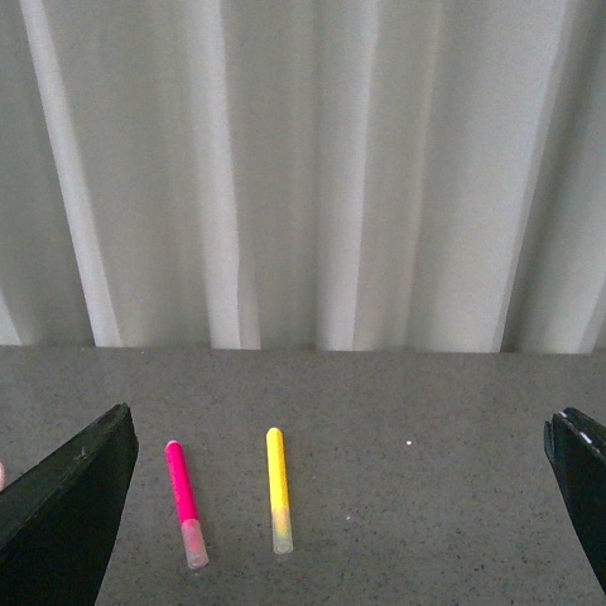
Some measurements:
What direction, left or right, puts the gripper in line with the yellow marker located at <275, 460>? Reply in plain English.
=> Should be left.
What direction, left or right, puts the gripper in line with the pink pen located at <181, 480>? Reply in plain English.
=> Should be left.
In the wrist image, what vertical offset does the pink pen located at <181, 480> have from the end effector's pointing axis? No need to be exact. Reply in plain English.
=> It's 11 in down.
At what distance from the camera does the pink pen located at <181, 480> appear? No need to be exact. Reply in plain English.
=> Maybe 17 in.
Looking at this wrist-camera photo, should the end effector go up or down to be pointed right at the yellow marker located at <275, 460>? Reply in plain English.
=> Down, as the camera sees it.
